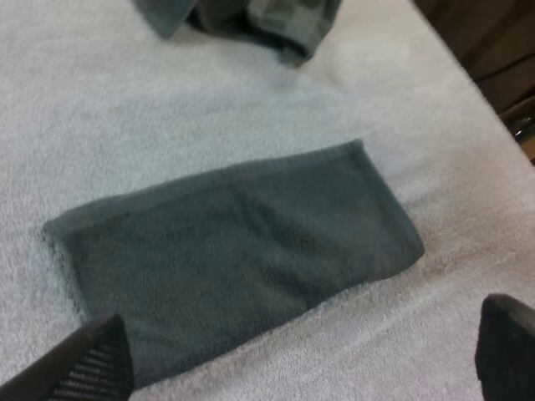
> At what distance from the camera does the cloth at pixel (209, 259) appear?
0.375m.
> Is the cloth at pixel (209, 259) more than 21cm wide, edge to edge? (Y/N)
N.
